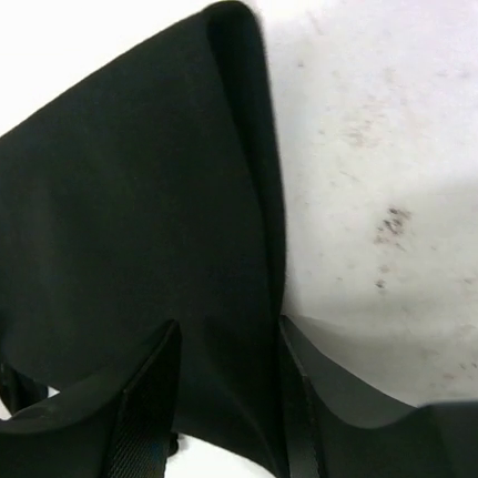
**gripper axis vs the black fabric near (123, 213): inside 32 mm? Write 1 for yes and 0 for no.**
0

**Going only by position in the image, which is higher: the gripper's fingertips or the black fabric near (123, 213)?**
The black fabric near (123, 213).

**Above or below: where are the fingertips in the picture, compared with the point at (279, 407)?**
Above.

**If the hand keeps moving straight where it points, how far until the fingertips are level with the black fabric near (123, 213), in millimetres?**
58 mm.

